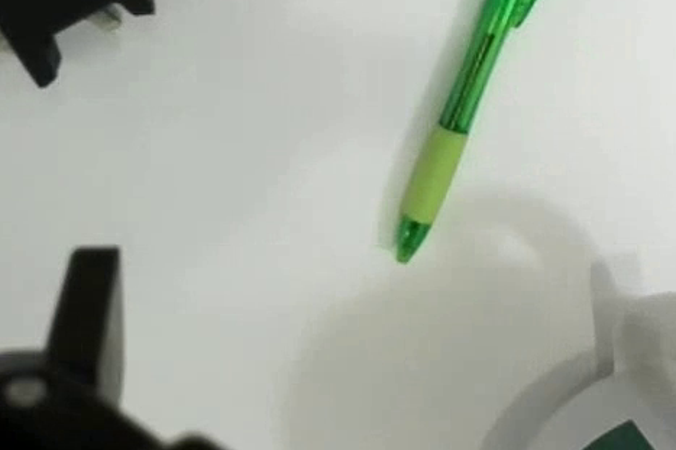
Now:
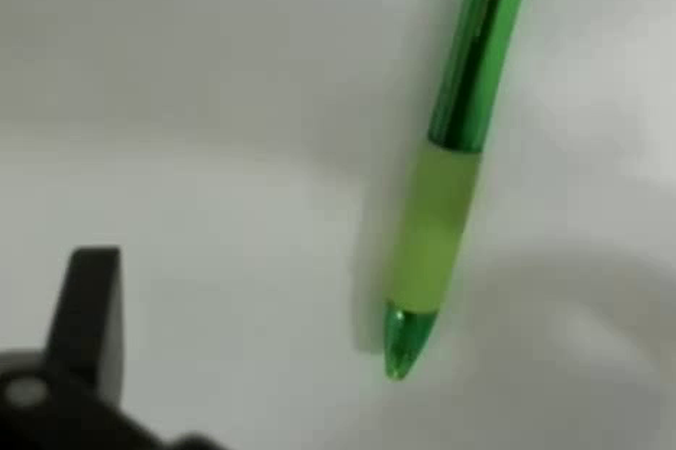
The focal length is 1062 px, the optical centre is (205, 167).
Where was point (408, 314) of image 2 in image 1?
[414, 223]
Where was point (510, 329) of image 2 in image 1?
[469, 236]
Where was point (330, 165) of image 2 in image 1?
[381, 135]
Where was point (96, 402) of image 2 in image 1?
on the gripper
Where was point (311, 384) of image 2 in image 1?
[351, 265]
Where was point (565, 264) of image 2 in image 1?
[504, 199]
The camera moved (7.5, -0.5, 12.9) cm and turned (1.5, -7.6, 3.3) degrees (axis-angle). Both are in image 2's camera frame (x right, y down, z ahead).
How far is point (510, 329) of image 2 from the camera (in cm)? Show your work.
In image 1: (469, 236)
Lens distortion: small
With the camera's turn undone = (469, 236) rotated by (-1.5, 7.6, -3.3) degrees = (630, 247)
Disparity in x = 630 - 510 = 120 px
Pixels from centre = 630 - 205 = 425 px
Depth = (focal length · move right - pixels from centre · move ahead) / disparity = (1062 · 7.5 - 425 · 12.9) / 120 = (7965 - 5482.5) / 120 = 2482.5 / 120 = 20.7 cm
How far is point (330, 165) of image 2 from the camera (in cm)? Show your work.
In image 1: (381, 135)
Lens distortion: small
With the camera's turn undone = (381, 135) rotated by (-1.5, 7.6, -3.3) degrees = (528, 148)
Disparity in x = 528 - 330 = 198 px
Pixels from centre = 528 - 205 = 323 px
Depth = (focal length · move right - pixels from centre · move ahead) / disparity = (1062 · 7.5 - 323 · 12.9) / 198 = (7965 - 4166.7) / 198 = 3798.3 / 198 = 19.2 cm
